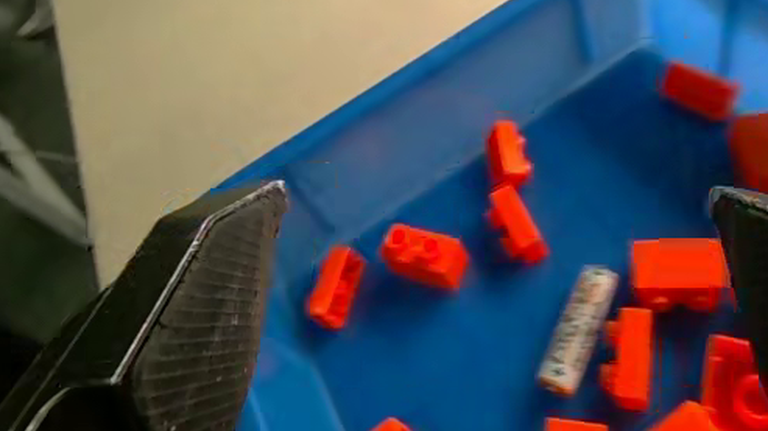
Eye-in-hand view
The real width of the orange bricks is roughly 2 cm.
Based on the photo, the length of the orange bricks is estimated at 3 cm.
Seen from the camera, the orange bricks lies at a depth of 24 cm.
